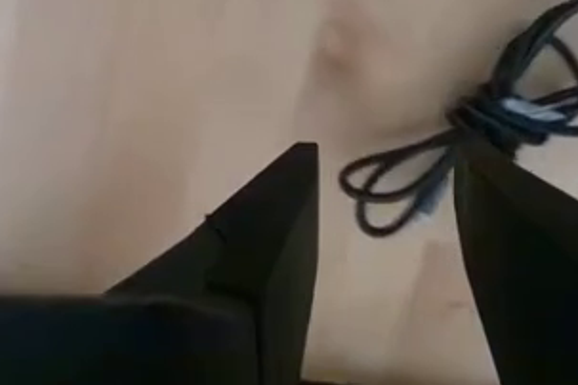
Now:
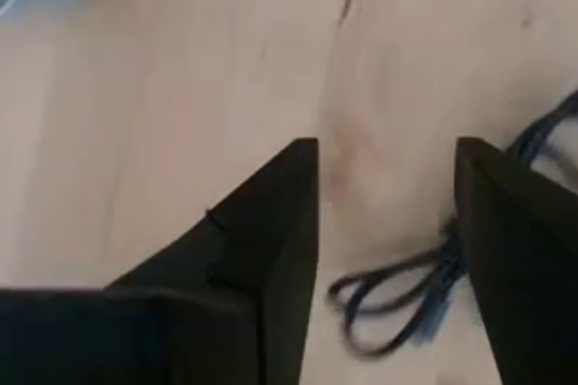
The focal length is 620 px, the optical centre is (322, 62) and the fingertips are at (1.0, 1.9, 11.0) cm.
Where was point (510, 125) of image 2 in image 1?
[517, 13]
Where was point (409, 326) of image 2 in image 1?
[414, 207]
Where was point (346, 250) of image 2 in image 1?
[353, 135]
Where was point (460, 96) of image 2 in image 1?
out of view
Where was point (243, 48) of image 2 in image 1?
out of view
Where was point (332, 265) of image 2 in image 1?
[340, 151]
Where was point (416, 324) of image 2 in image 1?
[420, 204]
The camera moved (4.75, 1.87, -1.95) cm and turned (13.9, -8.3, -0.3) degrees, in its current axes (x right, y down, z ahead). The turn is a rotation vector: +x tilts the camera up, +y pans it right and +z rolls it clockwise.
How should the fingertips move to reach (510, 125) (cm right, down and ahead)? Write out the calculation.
Same point in image 1: (517, 13)
Lens distortion: small
Without the rotation = (517, 13) rotated by (-13.9, 8.3, 0.3) degrees = (624, 168)
Shift in x = 624 − 510 = 114 px
Pixels from centre = 624 − 322 = 302 px
Depth = (focal length × move right − pixels from centre × move ahead) ÷ shift = (620 × 4.75 − 302 × (-1.95)) ÷ 114 = (2945 − (-588.9)) ÷ 114 = 3533.9 ÷ 114 = 31.0 cm
Right of the camera = (x − centre x) × depth ÷ focal length = (510 − 322) × 31.0 ÷ 620 = 9.4 cm
Down from the camera = (y − centre y) × depth ÷ focal length = (125 − 62) × 31.0 ÷ 620 = 3.1 cm
Offset = (right, down, depth) − fingertips = (9.4, 3.1, 31.0) − (1.0, 1.9, 11.0) = (8.4, 1.2, 20.0) cm
Is that point where the fingertips would close? no
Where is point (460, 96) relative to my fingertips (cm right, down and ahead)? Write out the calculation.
Same point in image 1: out of view, so can't triangulate
Estimated depth ≈ 31.5 cm
Right of the camera = (x − centre x) × depth ÷ focal length = (460 − 322) × 31.5 ÷ 620 = 7.0 cm
Down from the camera = (y − centre y) × depth ÷ focal length = (96 − 62) × 31.5 ÷ 620 = 1.7 cm
Offset = (right, down, depth) − fingertips = (7.0, 1.7, 31.5) − (1.0, 1.9, 11.0) = (6.0, -0.2, 20.5) cm
Is that point where the fingertips would close? no
